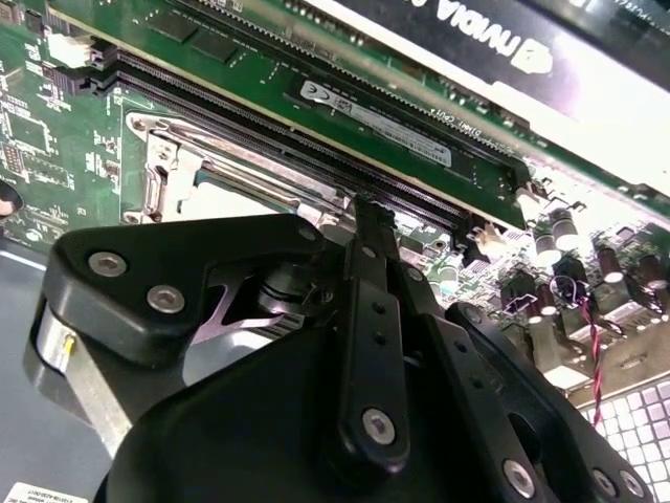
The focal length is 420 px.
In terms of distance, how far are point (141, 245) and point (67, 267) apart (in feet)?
0.05

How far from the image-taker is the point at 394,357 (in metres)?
0.08

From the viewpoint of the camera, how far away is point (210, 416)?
0.194 ft

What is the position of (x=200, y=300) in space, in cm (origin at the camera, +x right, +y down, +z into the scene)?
(-2.4, 0.9, 7.6)

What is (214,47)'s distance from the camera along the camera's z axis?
0.358ft

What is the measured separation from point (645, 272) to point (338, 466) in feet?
0.50

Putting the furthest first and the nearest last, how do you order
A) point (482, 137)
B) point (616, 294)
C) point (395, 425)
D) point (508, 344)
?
point (616, 294) → point (482, 137) → point (508, 344) → point (395, 425)

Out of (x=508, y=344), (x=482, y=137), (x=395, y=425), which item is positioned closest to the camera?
(x=395, y=425)

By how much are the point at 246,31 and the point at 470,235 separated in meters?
0.10

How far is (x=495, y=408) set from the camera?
7.8cm

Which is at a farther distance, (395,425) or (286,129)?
(286,129)

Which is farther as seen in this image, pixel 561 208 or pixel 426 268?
pixel 426 268

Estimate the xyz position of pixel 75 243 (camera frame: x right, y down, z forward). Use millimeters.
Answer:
(-46, -1, 73)

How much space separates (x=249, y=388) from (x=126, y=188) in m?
0.15

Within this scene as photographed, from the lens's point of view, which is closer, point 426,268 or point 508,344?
point 508,344

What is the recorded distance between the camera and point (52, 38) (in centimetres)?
11.6

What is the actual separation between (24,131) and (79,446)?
14.0cm

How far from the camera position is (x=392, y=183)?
0.15 metres

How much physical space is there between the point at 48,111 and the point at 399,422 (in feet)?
0.56

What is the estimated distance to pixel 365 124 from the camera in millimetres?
116

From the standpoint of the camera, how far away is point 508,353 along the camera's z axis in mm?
107

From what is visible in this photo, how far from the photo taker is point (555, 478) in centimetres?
8.1

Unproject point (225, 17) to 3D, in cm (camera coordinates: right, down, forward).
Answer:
(-3.1, -6.8, 12.0)
